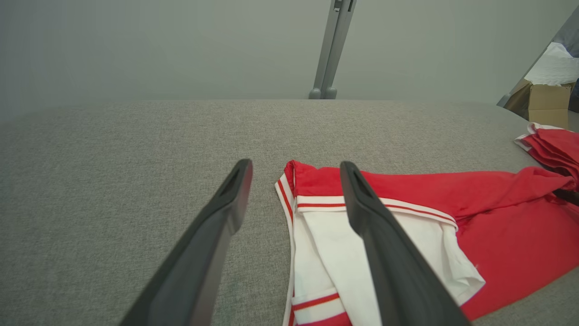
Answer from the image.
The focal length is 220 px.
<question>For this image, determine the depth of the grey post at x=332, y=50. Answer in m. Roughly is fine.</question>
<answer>0.55 metres</answer>
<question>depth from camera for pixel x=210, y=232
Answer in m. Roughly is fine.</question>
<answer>0.07 metres</answer>
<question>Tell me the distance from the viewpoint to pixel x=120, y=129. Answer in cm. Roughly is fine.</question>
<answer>25 centimetres</answer>
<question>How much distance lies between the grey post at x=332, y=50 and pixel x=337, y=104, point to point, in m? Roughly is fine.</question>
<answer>0.25 metres</answer>
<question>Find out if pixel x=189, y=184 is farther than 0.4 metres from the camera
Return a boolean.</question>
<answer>false</answer>
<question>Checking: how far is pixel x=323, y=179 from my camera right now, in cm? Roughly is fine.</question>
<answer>22 centimetres</answer>
